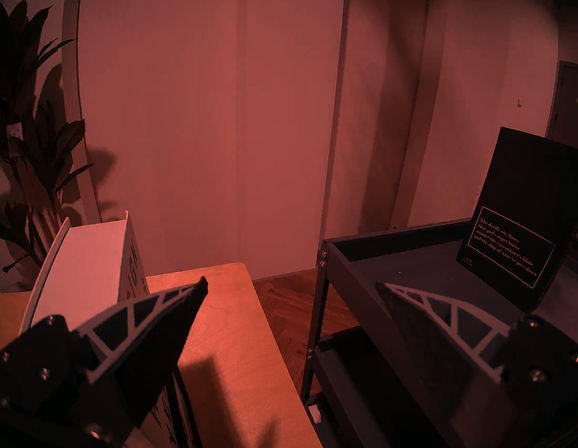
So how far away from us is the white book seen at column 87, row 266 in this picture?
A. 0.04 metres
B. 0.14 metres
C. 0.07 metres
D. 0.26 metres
B
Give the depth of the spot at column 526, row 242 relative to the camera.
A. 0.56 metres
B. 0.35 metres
B
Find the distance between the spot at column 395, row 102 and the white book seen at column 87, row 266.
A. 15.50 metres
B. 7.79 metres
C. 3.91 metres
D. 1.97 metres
D
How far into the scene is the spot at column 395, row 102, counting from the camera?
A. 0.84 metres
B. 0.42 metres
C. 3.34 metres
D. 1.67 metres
D
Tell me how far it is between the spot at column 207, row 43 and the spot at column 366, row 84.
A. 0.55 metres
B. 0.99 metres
B
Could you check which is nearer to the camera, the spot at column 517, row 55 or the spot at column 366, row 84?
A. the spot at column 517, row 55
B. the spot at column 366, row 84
B
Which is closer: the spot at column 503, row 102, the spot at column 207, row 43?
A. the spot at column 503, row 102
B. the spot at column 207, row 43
B
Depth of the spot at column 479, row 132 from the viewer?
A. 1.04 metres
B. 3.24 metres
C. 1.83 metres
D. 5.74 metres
C
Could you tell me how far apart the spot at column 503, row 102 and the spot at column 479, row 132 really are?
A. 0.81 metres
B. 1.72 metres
A
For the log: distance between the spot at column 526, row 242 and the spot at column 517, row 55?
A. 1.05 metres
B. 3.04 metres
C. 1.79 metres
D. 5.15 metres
B
